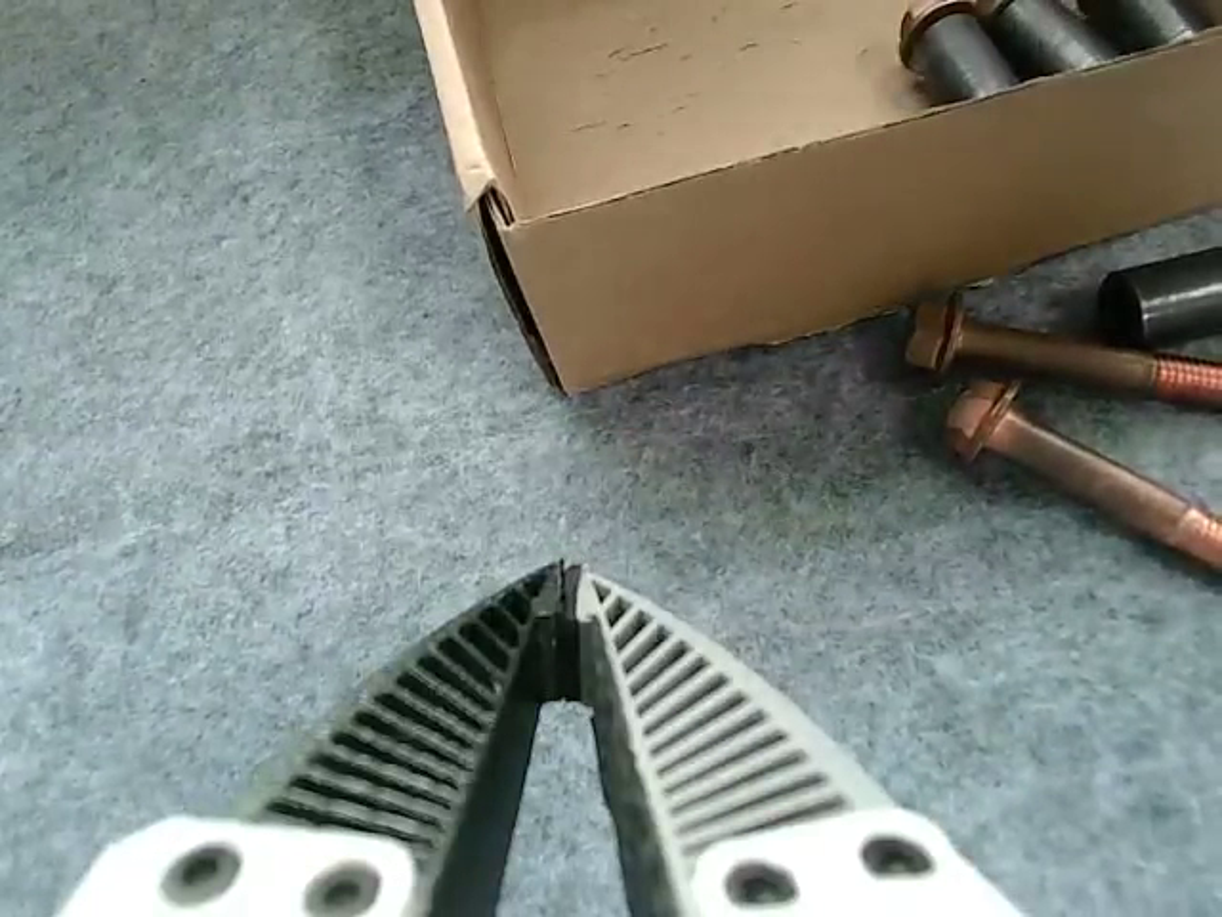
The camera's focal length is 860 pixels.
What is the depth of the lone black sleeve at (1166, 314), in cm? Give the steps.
True size ≈ 1.7 cm
Opposite edges: (1155, 263), (1174, 345)
Apparent size = √((1174 - 1155)² + (345 - 263)²) = 84 px
Distance from the camera = focal length × true size / apparent size = 860 × 1.7 / 84 = 17.4 cm
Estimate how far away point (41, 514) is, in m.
0.21
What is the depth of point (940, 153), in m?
0.15
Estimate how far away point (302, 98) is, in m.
0.27
